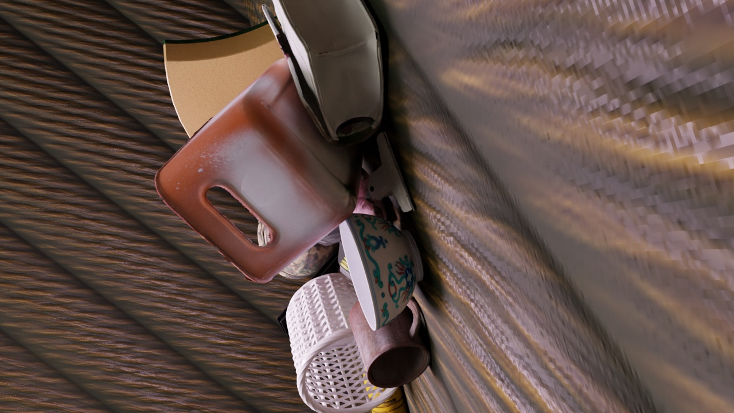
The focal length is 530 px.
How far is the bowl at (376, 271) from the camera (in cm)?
63.7
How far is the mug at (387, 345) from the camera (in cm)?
73.3
